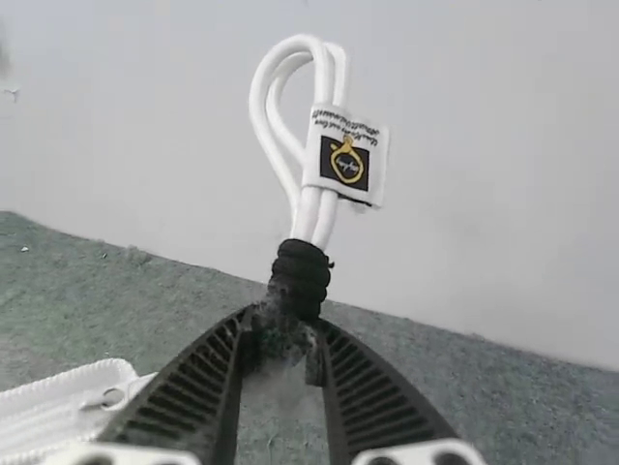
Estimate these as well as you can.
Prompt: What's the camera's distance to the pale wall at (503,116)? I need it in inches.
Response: The camera is 13.9 inches from the pale wall at (503,116).

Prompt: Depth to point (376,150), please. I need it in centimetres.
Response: Around 13.4 centimetres.

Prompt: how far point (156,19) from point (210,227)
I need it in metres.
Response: 0.216 metres or so.

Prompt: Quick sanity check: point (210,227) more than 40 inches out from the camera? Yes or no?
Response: no

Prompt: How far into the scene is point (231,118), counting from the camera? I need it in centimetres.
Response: Looks like 42.7 centimetres.

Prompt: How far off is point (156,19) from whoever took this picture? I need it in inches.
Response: Roughly 15.8 inches.

